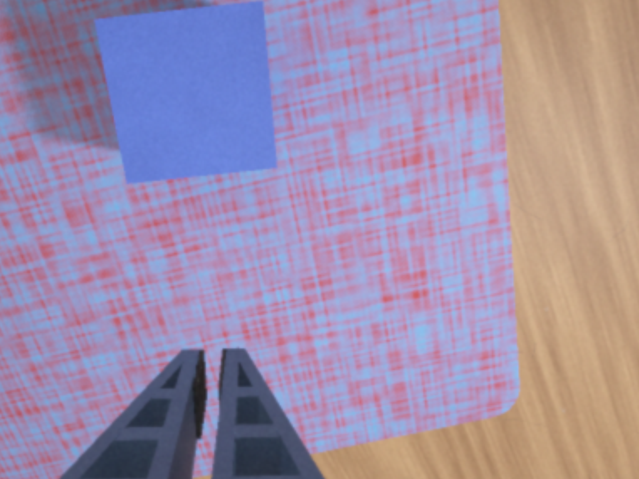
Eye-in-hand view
How far from the camera would you say the cube at 189,91 is? [millimeters] Roughly is fine.
I'd say 139 millimeters.

How far from the camera would you say the point at 228,47 is? [millimeters] Roughly is fine.
I'd say 137 millimeters.

How far from the camera would you say the point at 499,282 is? [millimeters] Roughly is fine.
I'd say 243 millimeters.

How far from the camera would you say the point at 502,231 is? [millimeters] Roughly is fine.
I'd say 233 millimeters.

